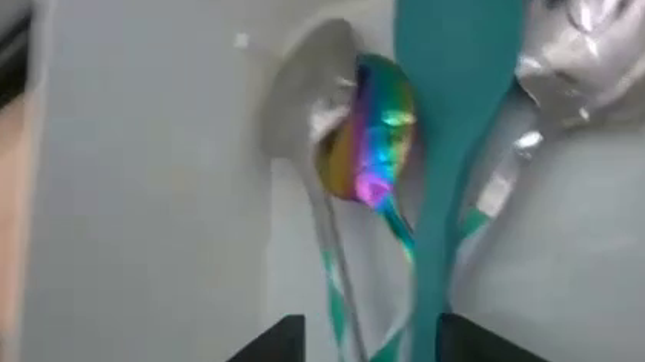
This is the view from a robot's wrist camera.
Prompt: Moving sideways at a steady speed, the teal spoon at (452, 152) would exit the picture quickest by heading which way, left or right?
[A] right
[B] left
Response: A

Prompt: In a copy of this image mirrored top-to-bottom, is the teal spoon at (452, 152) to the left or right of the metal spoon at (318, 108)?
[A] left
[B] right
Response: B

